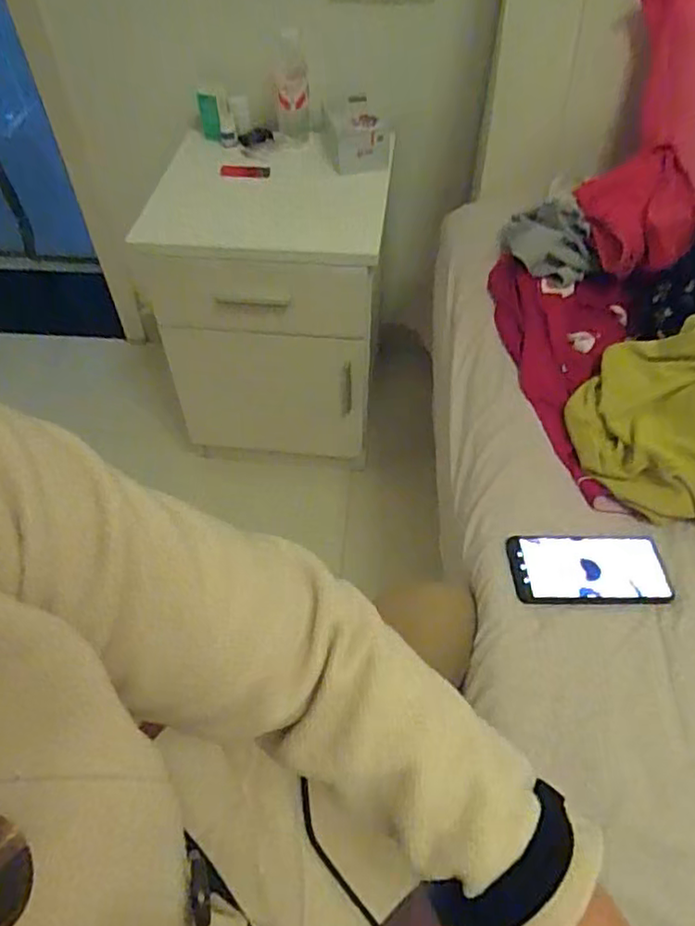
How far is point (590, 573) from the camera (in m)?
0.67
